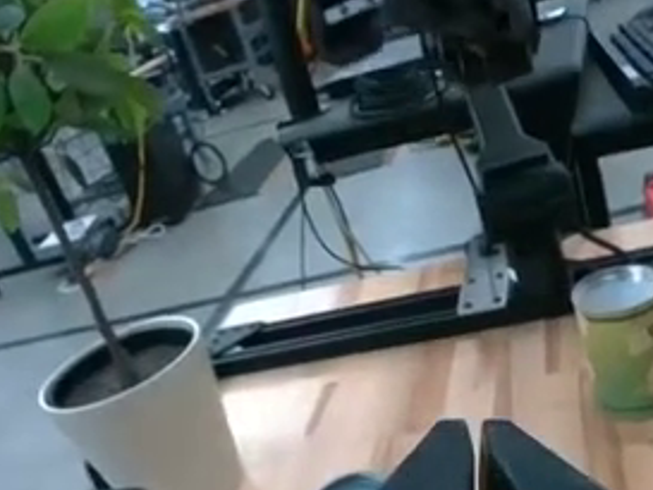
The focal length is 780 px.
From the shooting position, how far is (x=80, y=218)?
5043 millimetres

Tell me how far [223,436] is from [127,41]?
0.31 metres

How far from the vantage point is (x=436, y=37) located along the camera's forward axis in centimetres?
50.6

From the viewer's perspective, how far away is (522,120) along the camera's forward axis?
41.52 inches

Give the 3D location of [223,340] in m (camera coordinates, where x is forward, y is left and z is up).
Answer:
(0.905, 0.117, -0.112)

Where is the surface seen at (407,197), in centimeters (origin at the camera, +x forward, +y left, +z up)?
(400.4, -42.5, 23.9)

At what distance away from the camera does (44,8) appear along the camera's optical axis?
496 mm

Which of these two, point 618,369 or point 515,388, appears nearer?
point 618,369

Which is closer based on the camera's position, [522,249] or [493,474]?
[493,474]

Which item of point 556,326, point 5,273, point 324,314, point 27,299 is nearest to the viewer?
point 556,326

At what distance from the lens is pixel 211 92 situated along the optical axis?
6.04 metres

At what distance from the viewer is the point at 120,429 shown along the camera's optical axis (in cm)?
58.1

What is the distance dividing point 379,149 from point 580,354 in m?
0.58

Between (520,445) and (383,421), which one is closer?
(520,445)

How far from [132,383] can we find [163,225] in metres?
4.45

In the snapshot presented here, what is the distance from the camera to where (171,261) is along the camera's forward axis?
170.22 inches

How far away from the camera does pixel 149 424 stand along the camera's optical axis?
0.59 meters

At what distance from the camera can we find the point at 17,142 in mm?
537

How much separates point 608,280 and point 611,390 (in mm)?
84

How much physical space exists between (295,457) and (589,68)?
2.928 feet

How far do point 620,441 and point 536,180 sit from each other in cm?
25.3

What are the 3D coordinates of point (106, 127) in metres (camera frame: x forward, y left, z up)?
(0.544, 0.145, 0.077)

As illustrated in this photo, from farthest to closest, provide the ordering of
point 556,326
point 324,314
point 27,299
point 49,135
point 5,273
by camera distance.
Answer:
point 5,273
point 27,299
point 324,314
point 556,326
point 49,135
